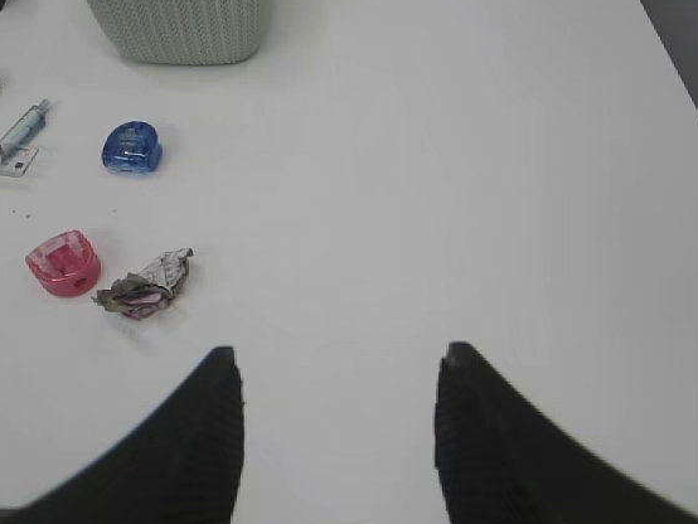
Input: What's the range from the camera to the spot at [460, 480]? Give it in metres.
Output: 0.103 m from the camera.
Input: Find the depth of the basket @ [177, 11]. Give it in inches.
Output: The basket @ [177, 11] sits about 18.2 in away.
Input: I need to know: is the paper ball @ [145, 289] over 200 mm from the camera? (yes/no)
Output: Yes.
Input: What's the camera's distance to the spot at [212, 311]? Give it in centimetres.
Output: Depth: 38.7 cm.
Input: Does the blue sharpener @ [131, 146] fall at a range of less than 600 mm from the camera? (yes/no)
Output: Yes.
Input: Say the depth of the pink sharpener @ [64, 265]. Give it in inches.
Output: I'd say 15.1 in.
